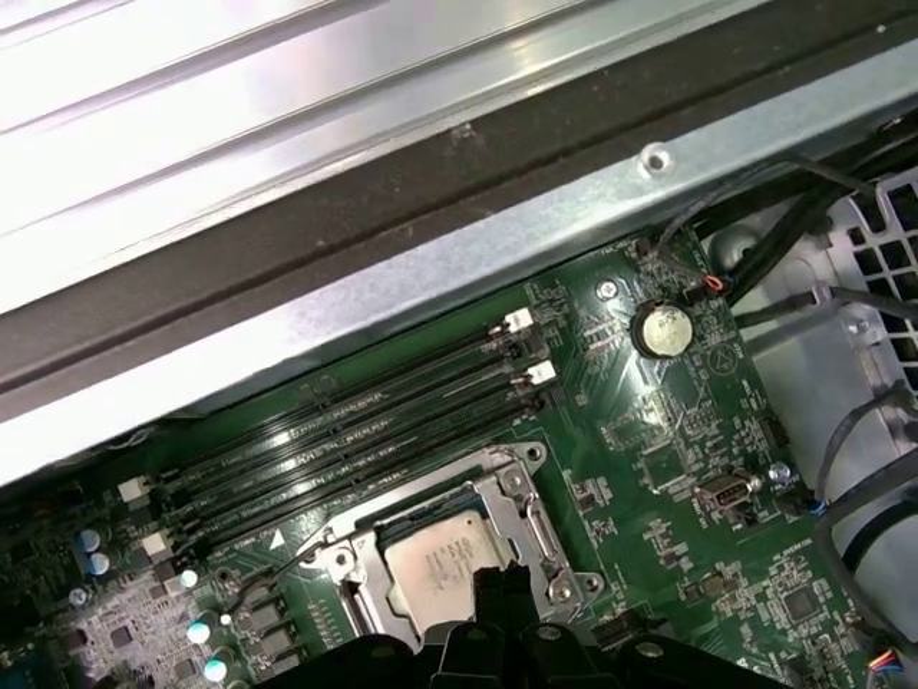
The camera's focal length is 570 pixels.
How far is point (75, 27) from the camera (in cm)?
22.7
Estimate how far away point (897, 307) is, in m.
0.223
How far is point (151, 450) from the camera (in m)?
0.211
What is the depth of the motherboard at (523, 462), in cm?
22.1
